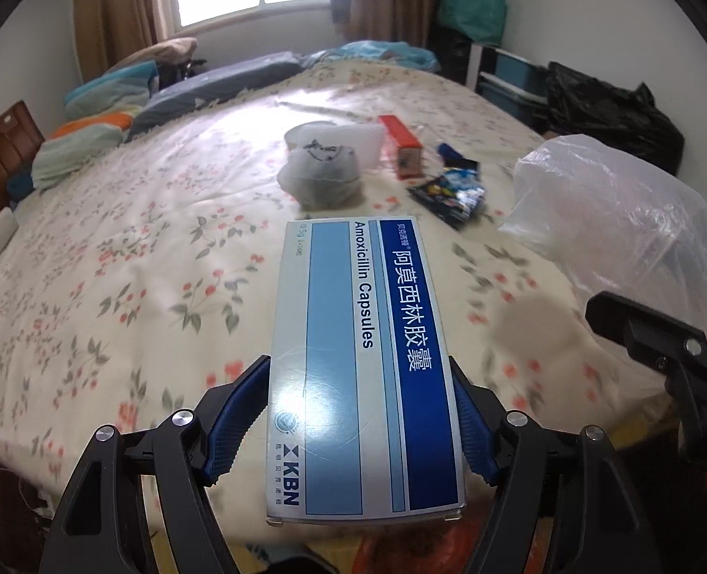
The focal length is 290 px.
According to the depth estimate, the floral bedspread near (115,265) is 278 millimeters from the camera.
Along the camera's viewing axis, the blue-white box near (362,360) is 99 millimeters out.
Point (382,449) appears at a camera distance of 81 millimeters.
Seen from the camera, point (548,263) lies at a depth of 249 millimeters.
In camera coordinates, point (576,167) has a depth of 88 millimeters.
